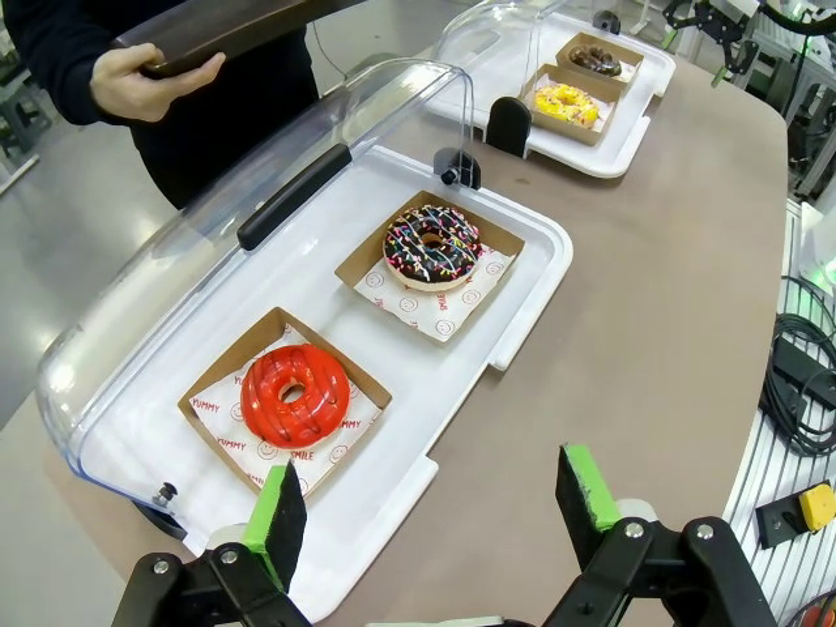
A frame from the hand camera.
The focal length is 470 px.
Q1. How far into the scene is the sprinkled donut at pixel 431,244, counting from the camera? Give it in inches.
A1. around 17.7in

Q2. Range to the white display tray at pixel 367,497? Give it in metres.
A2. around 0.360m

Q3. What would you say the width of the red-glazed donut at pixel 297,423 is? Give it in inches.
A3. around 3.6in

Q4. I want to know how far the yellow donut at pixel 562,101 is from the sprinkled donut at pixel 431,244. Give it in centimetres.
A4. around 33.3cm

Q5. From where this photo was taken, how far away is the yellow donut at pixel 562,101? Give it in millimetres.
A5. around 594mm

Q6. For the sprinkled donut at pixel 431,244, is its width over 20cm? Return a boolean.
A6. false

